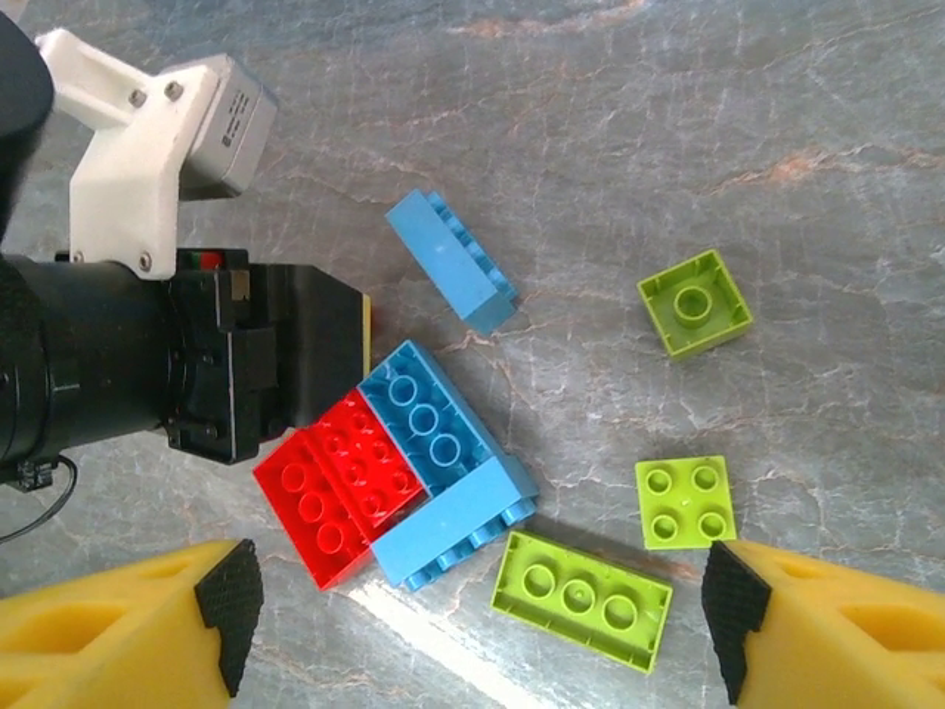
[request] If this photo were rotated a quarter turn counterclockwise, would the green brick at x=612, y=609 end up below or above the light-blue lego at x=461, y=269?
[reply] above
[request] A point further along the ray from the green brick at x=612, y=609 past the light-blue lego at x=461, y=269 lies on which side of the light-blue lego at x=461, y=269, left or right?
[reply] left
